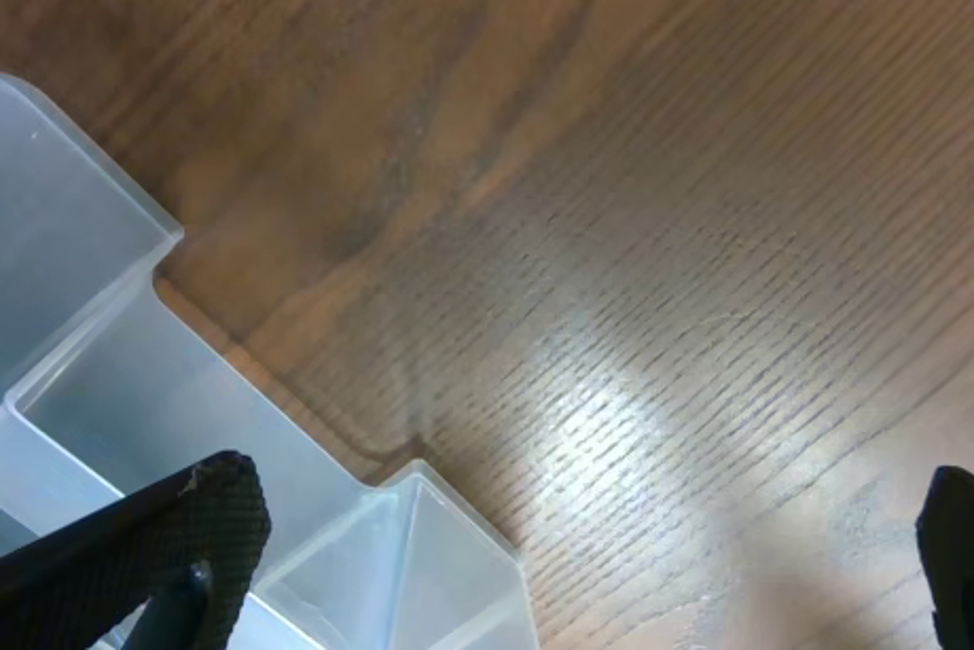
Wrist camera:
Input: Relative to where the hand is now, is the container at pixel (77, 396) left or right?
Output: The side of the gripper that the container at pixel (77, 396) is on is the left.
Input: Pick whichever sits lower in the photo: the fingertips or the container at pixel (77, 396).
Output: The fingertips are lower in the photo.
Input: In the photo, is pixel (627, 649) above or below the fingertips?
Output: Pixel (627, 649) appears below the fingertips in the photo.
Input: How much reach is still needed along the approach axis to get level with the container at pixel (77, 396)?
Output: Along the tool axis, the container at pixel (77, 396) sits beyond the tool tip by 10.2 cm.
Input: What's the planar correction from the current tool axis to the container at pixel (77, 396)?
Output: To line the gripper up with the container at pixel (77, 396) in its own frame, it should move 15.7 cm to the left and 5.3 cm down.
